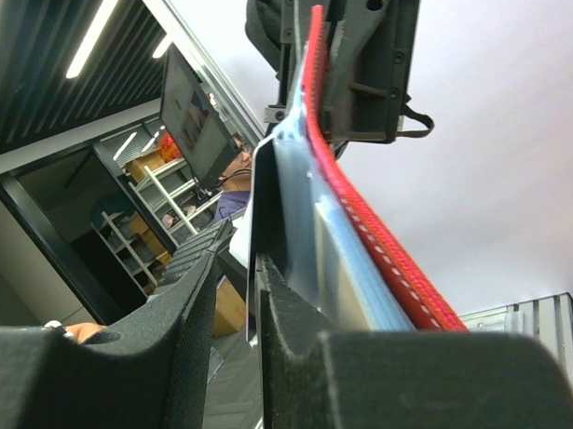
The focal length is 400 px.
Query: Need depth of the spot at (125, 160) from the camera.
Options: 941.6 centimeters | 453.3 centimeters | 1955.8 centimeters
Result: 453.3 centimeters
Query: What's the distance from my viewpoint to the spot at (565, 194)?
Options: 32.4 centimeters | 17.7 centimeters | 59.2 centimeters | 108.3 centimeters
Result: 59.2 centimeters
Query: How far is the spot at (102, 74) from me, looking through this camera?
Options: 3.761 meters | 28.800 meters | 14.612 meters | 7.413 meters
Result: 3.761 meters
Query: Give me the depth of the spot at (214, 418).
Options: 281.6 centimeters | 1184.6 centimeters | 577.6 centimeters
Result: 281.6 centimeters
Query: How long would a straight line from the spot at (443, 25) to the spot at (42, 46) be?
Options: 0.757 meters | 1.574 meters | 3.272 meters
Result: 3.272 meters
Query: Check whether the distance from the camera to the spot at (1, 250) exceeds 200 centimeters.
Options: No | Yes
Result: Yes
